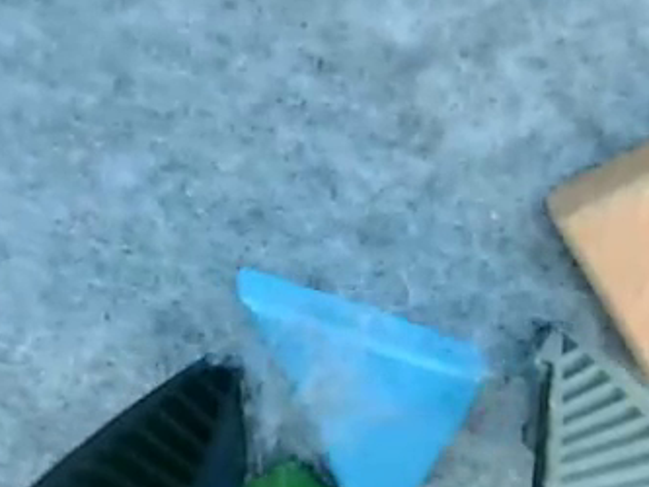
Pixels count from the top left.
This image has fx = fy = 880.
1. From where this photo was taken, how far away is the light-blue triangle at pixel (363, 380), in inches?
Approx. 4.6 inches
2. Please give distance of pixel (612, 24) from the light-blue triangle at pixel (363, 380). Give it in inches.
Approx. 2.1 inches
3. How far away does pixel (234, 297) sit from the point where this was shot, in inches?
Approx. 4.5 inches
